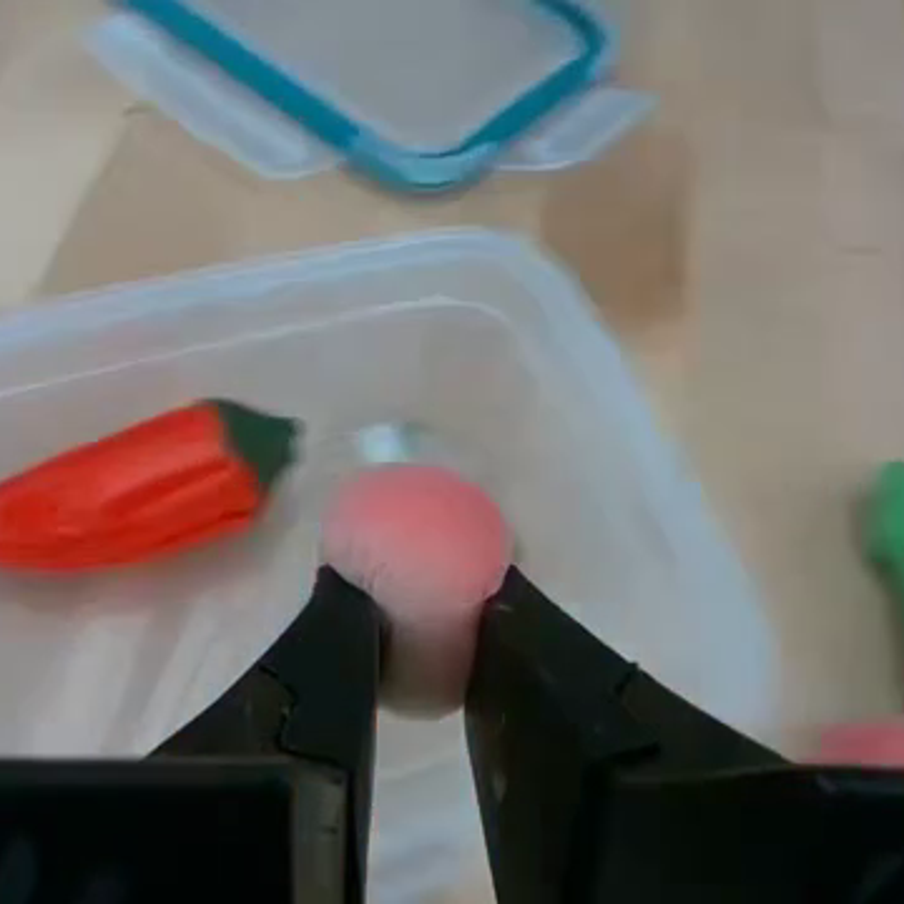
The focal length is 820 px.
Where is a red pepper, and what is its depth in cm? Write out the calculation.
Position in the image: (101, 490)
Opposite edges: (96, 441), (138, 560)
Size in pixels = √((138 - 96)² + (560 - 441)²) = 126 px
Real size ≈ 2.8 cm
Depth = focal length × real size / size in pixels = 820 × 2.8 / 126 = 18.2 cm
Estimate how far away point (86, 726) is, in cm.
17.6
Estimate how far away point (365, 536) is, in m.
0.099
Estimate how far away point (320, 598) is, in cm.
9.2
